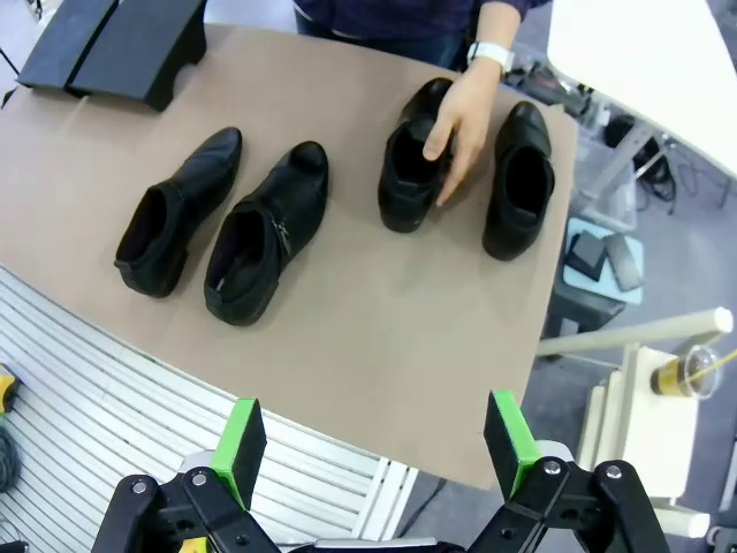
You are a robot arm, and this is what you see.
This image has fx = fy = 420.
- Report the point-to-point distance between the drink cup seen at [679, 373] and the spot at [226, 149].
A: 10 cm
B: 84 cm
C: 20 cm
D: 41 cm
- B: 84 cm
- Let me check the distance from the shoes seen at [267, 230] to the spot at [417, 454].
A: 31 cm
B: 18 cm
- A: 31 cm
- Let me know whether the drink cup seen at [679, 373] is farther from the camera than 35 cm.
A: No
B: Yes
- B: Yes
- Looking at this photo, would you say the spot at [434, 97] is nearer to the camera than the shoes seen at [267, 230]?
A: No
B: Yes
- A: No
- For the spot at [696, 505] and the spot at [417, 454], whose distance to the camera is larger?
A: the spot at [417, 454]
B: the spot at [696, 505]
- B: the spot at [696, 505]
